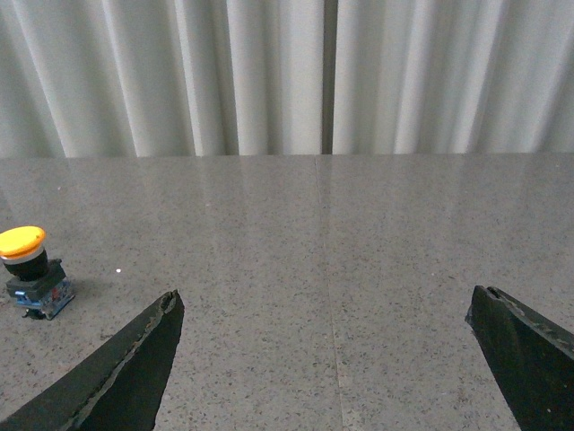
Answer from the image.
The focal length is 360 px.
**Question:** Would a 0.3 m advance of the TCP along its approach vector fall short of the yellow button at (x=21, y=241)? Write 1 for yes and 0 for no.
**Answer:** 0

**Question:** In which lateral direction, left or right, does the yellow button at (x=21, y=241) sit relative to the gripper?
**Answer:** left

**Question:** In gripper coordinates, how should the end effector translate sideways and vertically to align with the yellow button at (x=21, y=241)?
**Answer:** 0.221 m left; 0.087 m down

